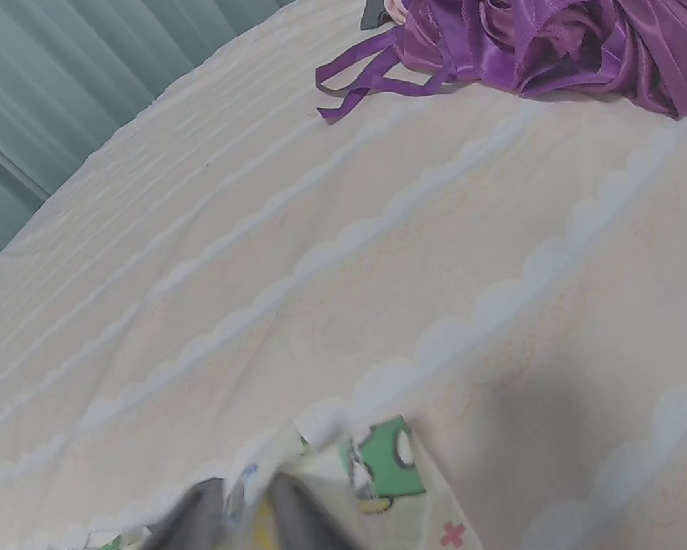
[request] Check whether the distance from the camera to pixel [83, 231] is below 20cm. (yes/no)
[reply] no
